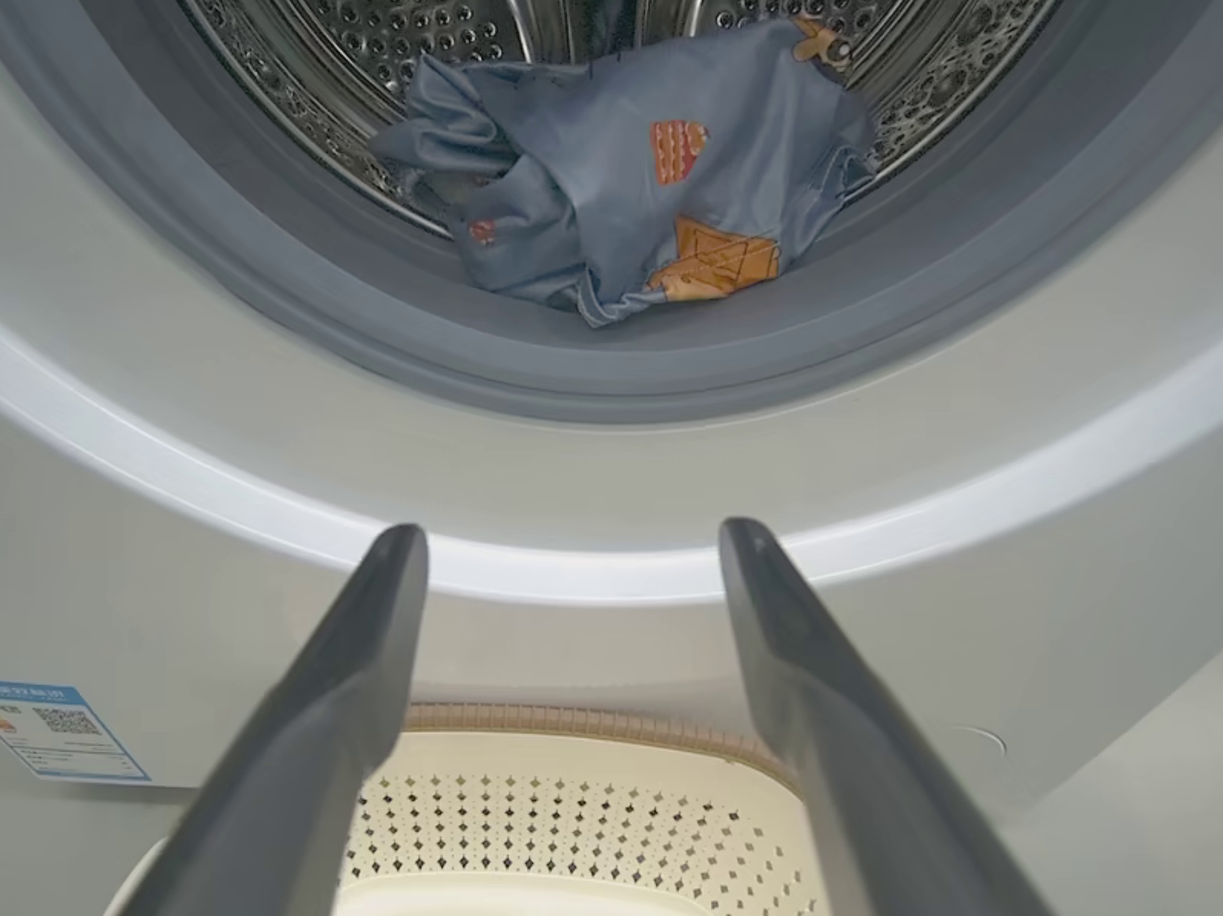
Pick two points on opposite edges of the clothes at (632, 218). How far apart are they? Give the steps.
Real size ≈ 8.4 cm
Edges: (615, 56), (642, 312)
Apparent size = √((642 - 615)² + (312 - 56)²) = 257 px
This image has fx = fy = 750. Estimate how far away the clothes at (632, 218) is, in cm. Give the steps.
Distance = focal length × real size / apparent size = 750 × 8.4 / 257 = 24.5 cm
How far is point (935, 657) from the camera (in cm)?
31.3
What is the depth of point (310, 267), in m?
0.222
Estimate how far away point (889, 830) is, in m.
0.062
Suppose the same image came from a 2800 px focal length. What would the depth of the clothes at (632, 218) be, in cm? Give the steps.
Distance = focal length × real size / apparent size = 2800 × 8.4 / 257 = 91.5 cm
